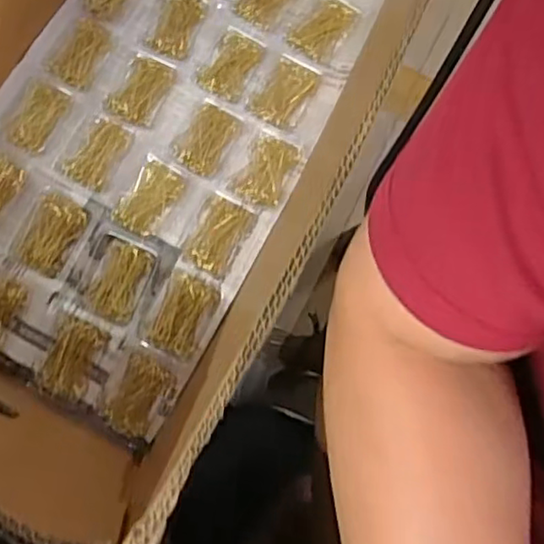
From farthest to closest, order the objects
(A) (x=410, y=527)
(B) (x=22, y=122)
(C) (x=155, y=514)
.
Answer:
(B) (x=22, y=122) > (C) (x=155, y=514) > (A) (x=410, y=527)

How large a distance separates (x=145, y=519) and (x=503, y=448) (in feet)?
0.568

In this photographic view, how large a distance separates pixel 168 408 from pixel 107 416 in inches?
2.29

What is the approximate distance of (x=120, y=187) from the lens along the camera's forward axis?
0.641 meters

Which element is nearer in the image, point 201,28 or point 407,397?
point 407,397

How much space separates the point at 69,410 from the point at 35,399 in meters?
0.034

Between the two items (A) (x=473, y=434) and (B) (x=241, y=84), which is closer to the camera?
(A) (x=473, y=434)

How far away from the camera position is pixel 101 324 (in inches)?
23.38

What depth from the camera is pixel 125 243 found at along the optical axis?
60.7 centimetres

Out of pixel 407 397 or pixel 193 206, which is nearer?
pixel 407 397

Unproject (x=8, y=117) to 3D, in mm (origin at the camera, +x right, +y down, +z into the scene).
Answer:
(-272, -158, 591)

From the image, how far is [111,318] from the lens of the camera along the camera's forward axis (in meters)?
0.597

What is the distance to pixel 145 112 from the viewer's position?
63.3 centimetres

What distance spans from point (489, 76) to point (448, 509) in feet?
0.528

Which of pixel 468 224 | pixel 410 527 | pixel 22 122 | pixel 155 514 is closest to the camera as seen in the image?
pixel 468 224

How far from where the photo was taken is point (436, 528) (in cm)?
26.4

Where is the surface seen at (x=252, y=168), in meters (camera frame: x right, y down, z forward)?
(-0.022, -0.110, 0.633)

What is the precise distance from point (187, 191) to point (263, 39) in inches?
7.70

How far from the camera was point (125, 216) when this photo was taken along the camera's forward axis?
0.601 metres

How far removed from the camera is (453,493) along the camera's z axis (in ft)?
0.866

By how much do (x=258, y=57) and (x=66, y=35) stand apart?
0.696ft

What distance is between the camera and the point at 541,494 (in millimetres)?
369

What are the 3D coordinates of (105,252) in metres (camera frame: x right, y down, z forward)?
(-0.169, -0.023, 0.612)
